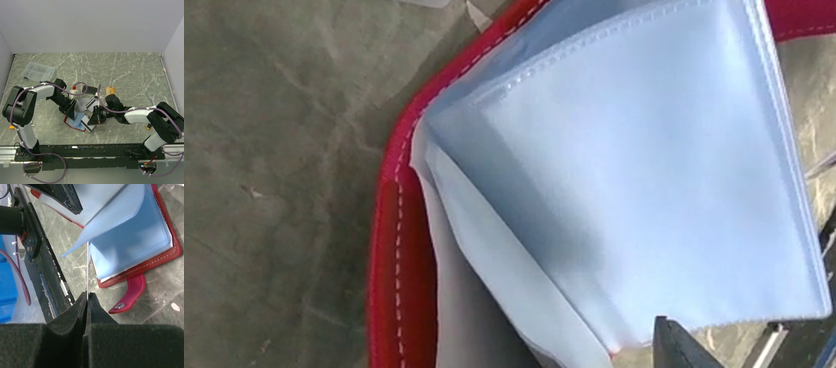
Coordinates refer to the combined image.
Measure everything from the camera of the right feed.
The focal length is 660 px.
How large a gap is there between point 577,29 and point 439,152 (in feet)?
0.128

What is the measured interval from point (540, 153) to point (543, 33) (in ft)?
0.080

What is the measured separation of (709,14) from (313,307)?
0.093 meters

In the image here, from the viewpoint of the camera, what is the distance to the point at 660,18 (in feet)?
0.390

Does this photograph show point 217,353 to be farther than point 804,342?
No

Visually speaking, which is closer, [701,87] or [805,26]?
[701,87]

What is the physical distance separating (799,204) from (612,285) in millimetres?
50

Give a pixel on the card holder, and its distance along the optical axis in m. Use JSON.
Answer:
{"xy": [401, 342], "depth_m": 0.097}

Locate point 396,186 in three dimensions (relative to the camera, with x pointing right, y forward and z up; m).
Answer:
(-0.019, 0.120, -0.001)

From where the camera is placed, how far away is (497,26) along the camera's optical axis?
0.442ft

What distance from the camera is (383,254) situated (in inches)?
4.34

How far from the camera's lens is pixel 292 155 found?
122 millimetres

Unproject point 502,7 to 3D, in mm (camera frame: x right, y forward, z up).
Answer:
(-1, 137, 35)

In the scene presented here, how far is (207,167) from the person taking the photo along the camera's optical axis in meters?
0.114

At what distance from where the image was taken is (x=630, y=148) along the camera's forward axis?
0.136m

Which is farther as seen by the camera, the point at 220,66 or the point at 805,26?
the point at 805,26

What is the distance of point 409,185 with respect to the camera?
0.122 metres

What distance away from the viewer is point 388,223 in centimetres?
11.5
